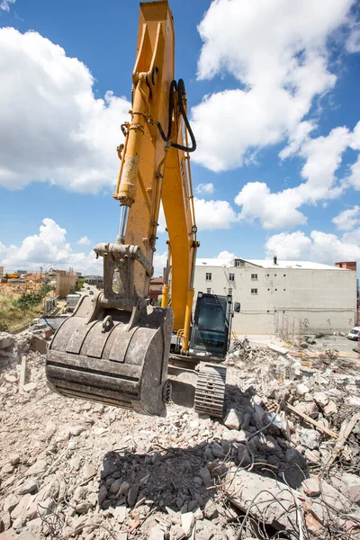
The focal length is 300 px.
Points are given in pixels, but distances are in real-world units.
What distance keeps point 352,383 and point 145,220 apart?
912cm

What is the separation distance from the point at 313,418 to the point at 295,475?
7.07ft

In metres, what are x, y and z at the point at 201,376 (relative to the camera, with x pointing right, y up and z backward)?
(0.39, -1.95, -5.41)

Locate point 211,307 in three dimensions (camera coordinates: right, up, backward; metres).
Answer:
(0.75, -0.90, -7.16)

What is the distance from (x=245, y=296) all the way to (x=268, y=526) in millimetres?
28328

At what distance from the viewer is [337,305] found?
31.1 m

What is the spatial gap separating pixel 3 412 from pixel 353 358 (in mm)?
17883

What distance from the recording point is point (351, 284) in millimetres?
31266

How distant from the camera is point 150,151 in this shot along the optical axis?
3.81 meters

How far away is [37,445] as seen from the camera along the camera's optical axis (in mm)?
4758

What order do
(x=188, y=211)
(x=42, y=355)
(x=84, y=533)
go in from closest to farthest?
(x=84, y=533) < (x=188, y=211) < (x=42, y=355)

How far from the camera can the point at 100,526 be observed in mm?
3100

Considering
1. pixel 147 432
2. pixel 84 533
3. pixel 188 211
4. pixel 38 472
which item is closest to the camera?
pixel 84 533

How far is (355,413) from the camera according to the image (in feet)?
20.4

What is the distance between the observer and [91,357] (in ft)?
9.27

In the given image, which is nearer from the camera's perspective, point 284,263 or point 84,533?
point 84,533

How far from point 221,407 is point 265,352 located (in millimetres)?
9863

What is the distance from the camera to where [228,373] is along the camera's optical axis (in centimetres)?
976

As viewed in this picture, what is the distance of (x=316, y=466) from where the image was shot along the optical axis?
17.0 feet

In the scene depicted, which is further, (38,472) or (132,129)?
(38,472)

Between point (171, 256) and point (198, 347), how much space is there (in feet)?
7.10

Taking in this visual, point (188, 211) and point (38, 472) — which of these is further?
point (188, 211)

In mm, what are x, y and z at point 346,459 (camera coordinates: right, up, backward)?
(2988, -3390, -5305)
